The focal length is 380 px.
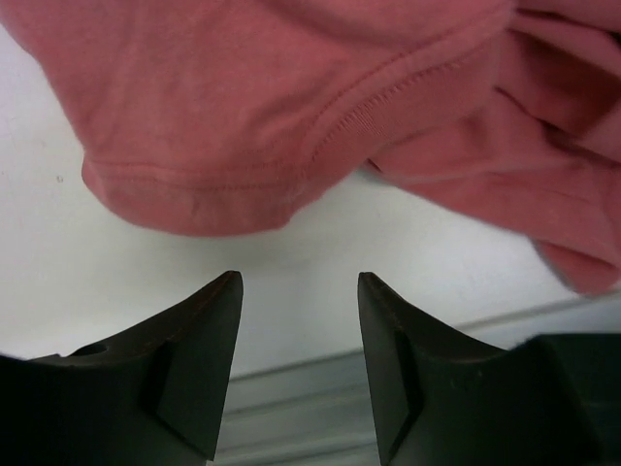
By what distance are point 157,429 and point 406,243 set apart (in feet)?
0.54

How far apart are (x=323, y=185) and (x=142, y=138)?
7.7cm

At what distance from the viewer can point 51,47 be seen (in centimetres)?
13.1

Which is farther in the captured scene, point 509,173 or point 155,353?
point 509,173

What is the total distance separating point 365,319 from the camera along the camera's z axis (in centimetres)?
12.4

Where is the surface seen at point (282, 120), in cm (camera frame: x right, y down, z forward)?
(-1.1, -4.4, 14.1)

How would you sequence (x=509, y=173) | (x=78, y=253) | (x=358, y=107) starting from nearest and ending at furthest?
(x=358, y=107) < (x=509, y=173) < (x=78, y=253)

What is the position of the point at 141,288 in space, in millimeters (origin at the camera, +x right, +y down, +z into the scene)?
(-106, 31, 232)

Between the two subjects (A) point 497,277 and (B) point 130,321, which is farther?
(B) point 130,321

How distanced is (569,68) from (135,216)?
201 mm

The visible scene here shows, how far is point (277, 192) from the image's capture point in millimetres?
156

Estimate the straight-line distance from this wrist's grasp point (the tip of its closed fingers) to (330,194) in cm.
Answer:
7.3

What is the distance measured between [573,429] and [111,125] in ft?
0.56

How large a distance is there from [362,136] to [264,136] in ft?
0.12

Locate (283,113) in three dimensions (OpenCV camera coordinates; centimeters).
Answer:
(-1.1, -4.6, 13.9)

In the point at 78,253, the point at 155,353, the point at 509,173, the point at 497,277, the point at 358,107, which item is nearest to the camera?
the point at 155,353

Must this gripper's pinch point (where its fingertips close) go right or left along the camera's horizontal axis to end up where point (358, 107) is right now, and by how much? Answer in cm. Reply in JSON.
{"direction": "right", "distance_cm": 2.2}

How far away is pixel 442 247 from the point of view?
0.21 metres

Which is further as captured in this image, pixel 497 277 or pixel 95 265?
pixel 95 265

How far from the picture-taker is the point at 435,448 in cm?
6.4

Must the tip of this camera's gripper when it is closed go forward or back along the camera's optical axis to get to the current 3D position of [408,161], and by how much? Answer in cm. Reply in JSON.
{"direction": "forward", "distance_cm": 2.7}

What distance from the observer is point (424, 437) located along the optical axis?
66mm

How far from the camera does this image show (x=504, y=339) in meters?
0.22

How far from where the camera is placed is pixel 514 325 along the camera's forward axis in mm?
216

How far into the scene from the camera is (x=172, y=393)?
0.08 meters

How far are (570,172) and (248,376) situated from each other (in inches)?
8.35

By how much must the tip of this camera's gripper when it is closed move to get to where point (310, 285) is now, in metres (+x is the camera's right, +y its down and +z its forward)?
(0.004, 0.011, 0.072)
